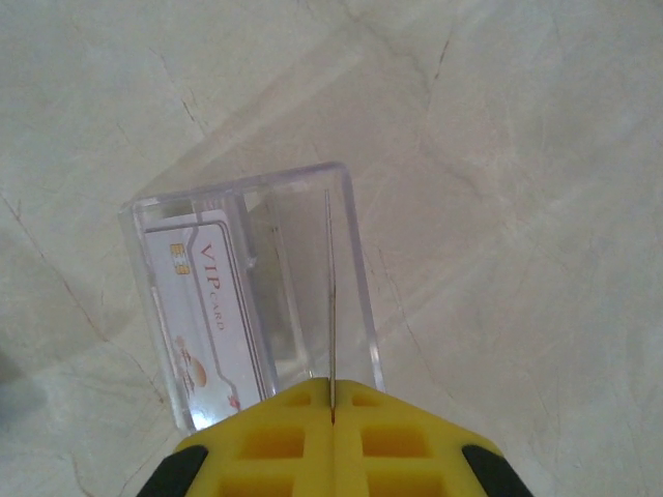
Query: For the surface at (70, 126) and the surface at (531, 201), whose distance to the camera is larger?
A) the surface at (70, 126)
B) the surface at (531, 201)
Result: B
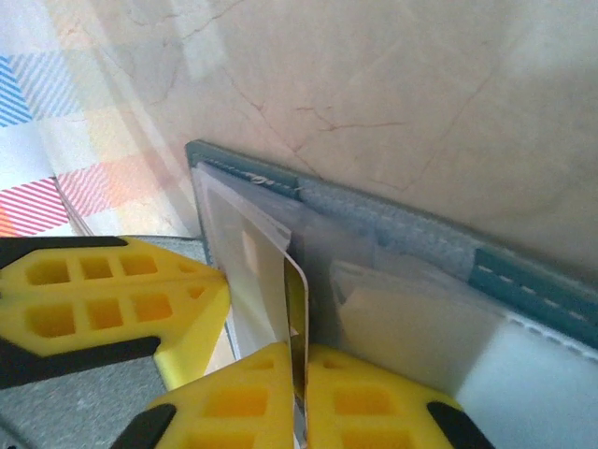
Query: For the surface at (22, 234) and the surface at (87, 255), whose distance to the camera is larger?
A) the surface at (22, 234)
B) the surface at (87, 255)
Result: A
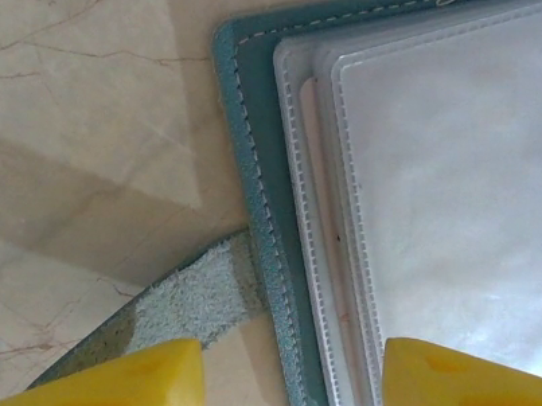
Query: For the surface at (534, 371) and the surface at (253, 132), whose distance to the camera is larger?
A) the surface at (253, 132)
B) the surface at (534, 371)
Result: B
